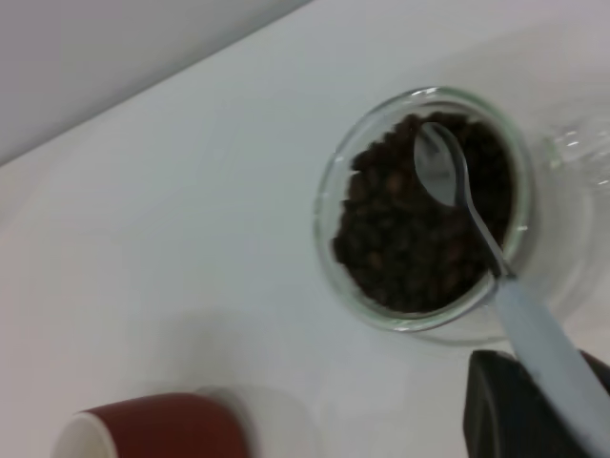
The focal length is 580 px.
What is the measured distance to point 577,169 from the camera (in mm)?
245

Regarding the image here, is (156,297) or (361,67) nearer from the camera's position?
(361,67)

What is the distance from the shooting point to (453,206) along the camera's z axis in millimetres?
199

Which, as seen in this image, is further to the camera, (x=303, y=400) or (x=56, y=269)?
(x=56, y=269)

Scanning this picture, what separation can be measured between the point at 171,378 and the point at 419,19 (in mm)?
276

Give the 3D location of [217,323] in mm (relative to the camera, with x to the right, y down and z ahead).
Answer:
(-54, 58, 377)

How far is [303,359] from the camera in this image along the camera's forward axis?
325 millimetres

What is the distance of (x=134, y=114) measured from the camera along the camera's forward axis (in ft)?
1.608

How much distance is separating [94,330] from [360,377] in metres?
0.263

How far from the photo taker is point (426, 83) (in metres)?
0.301

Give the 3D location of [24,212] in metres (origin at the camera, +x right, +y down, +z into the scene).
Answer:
(-0.283, -0.023, 0.599)

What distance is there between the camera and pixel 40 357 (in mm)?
523

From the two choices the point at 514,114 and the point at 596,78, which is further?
the point at 514,114

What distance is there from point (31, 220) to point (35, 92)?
0.444ft

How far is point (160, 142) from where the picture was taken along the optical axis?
1.502ft

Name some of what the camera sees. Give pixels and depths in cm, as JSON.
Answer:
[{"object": "beans", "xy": [410, 239], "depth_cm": 21.0}, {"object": "spoon", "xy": [443, 172], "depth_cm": 19.4}]

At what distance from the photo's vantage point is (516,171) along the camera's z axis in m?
0.192

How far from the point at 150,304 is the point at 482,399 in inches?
13.81
